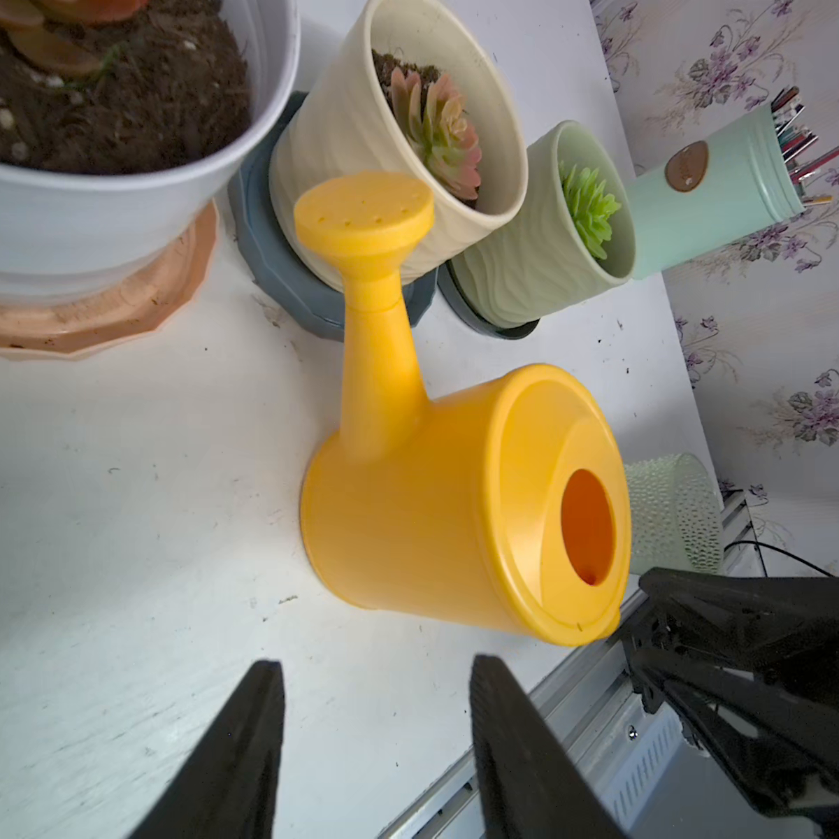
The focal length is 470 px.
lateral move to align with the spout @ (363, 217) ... left by 0.005 m
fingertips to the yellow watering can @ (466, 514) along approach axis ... 0.058 m
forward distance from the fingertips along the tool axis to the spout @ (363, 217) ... 0.090 m
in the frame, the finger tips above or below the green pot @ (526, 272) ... below
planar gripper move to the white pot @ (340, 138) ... left by 0.017 m, then up by 0.095 m
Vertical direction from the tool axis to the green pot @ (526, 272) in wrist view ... up
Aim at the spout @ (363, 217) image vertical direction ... up
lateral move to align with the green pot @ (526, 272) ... right by 0.092 m
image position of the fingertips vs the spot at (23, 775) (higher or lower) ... higher
